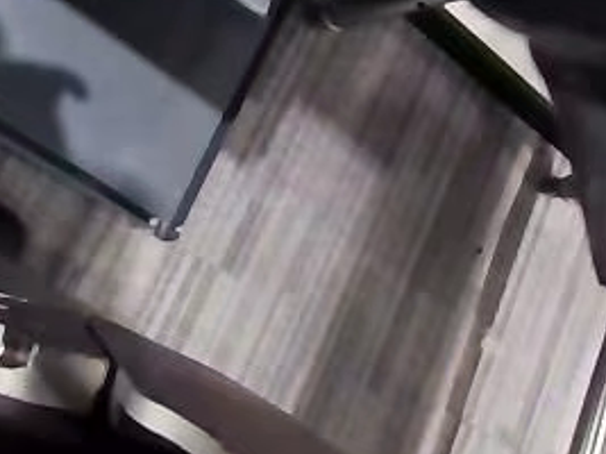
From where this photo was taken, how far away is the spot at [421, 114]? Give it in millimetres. 820
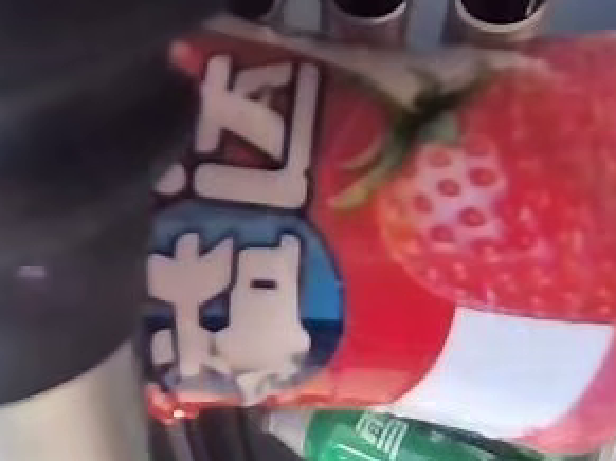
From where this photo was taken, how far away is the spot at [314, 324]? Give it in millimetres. 81
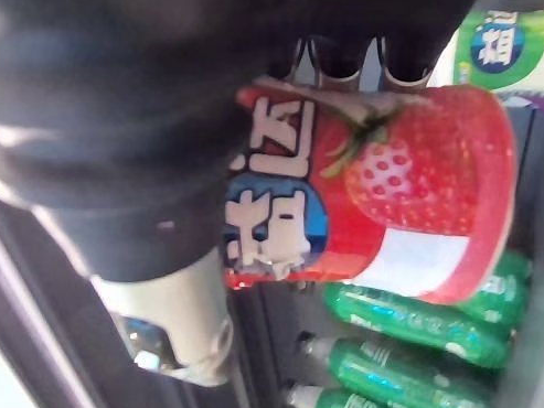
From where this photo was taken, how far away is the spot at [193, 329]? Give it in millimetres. 71
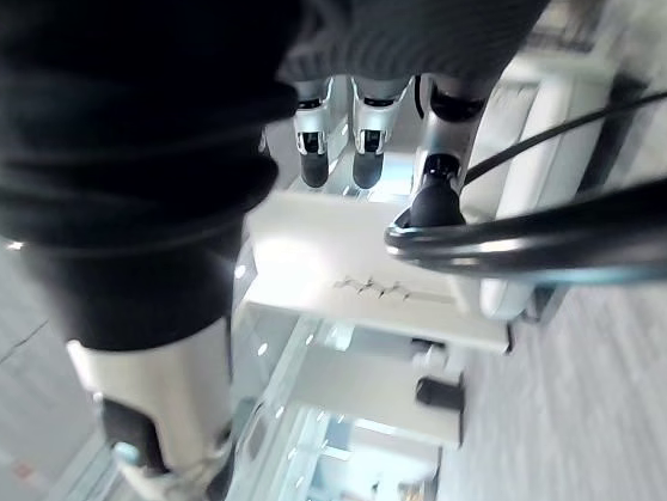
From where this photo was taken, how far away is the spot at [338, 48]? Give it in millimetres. 69
